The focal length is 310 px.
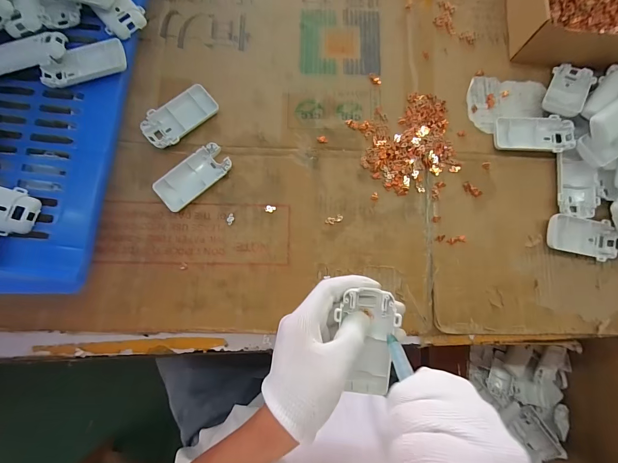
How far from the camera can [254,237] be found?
39.3cm

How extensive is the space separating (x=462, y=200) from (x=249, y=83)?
0.32 meters

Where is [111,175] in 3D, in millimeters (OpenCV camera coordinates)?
(-244, -69, 384)

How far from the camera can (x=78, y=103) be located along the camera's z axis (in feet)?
1.24

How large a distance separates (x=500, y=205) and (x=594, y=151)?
0.13m

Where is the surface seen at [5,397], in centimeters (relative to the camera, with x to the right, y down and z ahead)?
(-130.7, 71.5, 133.5)

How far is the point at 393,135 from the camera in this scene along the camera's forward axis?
413 mm

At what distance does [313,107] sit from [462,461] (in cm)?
39.1

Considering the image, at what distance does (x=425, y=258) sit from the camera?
39.4cm

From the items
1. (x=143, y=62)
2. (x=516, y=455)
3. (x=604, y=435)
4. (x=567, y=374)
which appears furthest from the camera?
(x=567, y=374)

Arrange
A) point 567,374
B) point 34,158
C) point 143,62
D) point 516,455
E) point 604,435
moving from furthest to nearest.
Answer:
point 567,374, point 604,435, point 143,62, point 34,158, point 516,455

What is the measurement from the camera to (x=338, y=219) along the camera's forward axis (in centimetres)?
39.6

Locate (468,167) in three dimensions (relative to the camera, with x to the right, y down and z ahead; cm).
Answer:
(21.1, -8.5, 41.0)

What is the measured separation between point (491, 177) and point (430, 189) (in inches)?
3.32

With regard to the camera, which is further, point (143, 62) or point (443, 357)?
point (443, 357)

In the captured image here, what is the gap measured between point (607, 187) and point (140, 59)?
635 millimetres

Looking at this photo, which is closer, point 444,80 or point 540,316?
point 540,316

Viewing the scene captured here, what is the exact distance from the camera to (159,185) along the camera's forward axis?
1.252ft

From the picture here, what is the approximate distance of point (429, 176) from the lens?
40.7 cm

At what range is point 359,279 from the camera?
0.26 m

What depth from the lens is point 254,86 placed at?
41.8cm

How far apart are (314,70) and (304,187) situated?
0.17 metres
